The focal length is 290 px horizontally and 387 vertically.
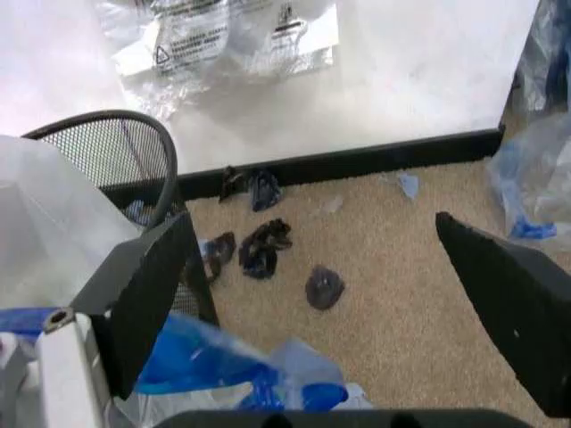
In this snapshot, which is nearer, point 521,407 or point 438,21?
point 521,407

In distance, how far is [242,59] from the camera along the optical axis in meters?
0.418

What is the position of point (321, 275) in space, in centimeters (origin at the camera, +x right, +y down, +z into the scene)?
(6.5, 7.3, 48.4)

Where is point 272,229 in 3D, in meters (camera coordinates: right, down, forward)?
(-0.019, 0.018, 0.546)

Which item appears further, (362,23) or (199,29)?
(362,23)

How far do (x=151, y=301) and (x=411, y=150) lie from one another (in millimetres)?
580

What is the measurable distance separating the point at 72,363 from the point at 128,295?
0.064ft

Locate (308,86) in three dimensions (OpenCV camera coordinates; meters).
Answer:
(0.045, -0.171, 0.507)

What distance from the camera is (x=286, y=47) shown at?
0.431 m

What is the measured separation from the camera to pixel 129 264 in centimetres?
8.1

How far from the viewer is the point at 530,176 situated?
0.481 m

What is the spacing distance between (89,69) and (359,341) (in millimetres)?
544

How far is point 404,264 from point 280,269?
206mm

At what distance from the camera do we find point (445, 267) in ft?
1.506

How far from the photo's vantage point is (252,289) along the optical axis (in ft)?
1.606

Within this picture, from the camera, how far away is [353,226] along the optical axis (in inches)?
20.91

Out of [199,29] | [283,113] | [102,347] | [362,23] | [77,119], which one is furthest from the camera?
[283,113]

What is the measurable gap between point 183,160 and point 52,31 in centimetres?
24.8

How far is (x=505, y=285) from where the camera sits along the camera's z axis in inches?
3.36

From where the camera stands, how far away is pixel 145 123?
291 mm

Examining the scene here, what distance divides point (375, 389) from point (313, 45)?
372 millimetres

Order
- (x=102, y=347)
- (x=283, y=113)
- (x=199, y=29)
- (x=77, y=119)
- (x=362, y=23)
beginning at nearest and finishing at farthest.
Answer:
(x=102, y=347), (x=77, y=119), (x=199, y=29), (x=362, y=23), (x=283, y=113)

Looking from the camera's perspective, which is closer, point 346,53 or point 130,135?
point 130,135
